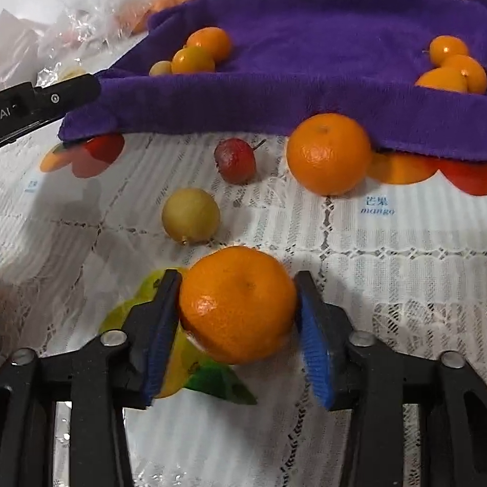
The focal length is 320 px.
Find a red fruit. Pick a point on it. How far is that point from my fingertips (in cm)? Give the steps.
Where the fingertips would meet: pixel (239, 284), depth ≈ 12.9 cm
Red fruit: pixel (234, 160), depth ≈ 16.1 cm
Forward = object depth − fingertip depth = 16.1 − 12.9 = 3.2 cm
Right of the fingertips ≈ -0.2 cm
Down from the fingertips ≈ -5.6 cm
Total distance = √(forward² + right² + down²) = √(3.2² + (-0.2)² + (-5.6)²) = 6.5 cm
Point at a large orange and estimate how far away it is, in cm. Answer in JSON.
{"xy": [329, 153], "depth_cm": 13.4}
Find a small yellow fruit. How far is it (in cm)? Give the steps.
Pixel: (191, 215)
Opposite edges: (161, 215), (220, 215)
Size in pixels = 220 − 161 = 59 px
Real size ≈ 2.8 cm
Depth = focal length × real size / size in pixels = 320 × 2.8 / 59 = 15.2 cm
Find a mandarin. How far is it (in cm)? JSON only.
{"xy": [238, 303], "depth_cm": 9.4}
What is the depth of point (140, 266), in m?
0.150
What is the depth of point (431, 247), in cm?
12.1
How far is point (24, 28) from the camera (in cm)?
43.5
